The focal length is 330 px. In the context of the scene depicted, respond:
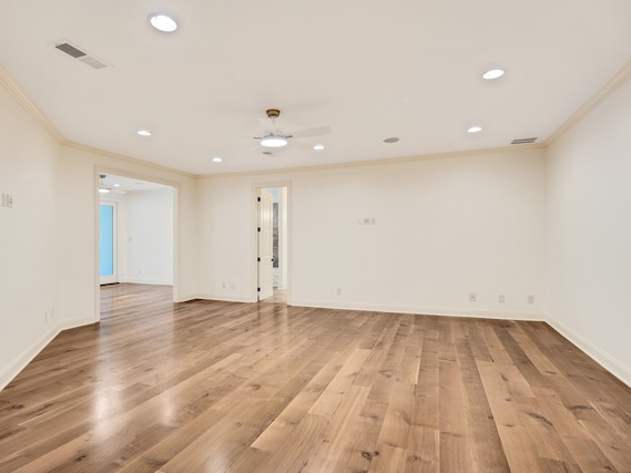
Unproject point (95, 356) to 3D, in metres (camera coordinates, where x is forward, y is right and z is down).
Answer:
(3.51, -2.37, 1.29)

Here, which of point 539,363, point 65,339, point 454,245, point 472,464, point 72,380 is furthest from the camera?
point 454,245

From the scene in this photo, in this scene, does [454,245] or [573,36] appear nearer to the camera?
[573,36]

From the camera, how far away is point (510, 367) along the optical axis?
3.37 meters

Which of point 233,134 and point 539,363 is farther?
point 233,134

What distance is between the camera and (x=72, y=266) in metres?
4.67

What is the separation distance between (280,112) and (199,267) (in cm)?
468

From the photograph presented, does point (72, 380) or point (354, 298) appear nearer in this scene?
point (72, 380)

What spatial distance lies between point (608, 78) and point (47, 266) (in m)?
6.23

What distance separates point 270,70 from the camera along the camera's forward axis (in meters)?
2.74

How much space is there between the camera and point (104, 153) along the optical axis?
5134 millimetres

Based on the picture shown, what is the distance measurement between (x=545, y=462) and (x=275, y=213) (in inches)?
369

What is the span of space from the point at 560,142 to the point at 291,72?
3955 millimetres

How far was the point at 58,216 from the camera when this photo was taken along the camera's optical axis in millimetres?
4442

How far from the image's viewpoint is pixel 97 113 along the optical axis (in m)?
3.60

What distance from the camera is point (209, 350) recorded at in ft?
12.3

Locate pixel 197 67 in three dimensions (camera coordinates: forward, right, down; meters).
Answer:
(2.67, -0.96, -1.38)

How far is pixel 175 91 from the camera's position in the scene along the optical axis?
122 inches

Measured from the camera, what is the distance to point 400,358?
361cm

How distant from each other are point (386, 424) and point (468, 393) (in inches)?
35.8

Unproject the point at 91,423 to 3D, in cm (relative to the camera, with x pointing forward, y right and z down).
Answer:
(219, -151, 126)

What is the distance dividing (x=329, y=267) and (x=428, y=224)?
1.90 metres

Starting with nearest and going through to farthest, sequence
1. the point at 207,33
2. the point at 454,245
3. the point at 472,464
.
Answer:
the point at 472,464 → the point at 207,33 → the point at 454,245
